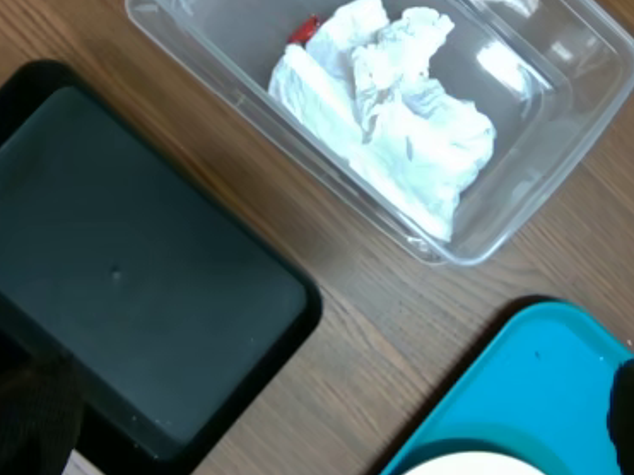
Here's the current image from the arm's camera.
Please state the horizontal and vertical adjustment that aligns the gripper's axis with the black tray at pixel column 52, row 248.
left 218 mm and down 148 mm

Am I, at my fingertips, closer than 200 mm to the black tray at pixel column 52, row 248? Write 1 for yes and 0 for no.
0

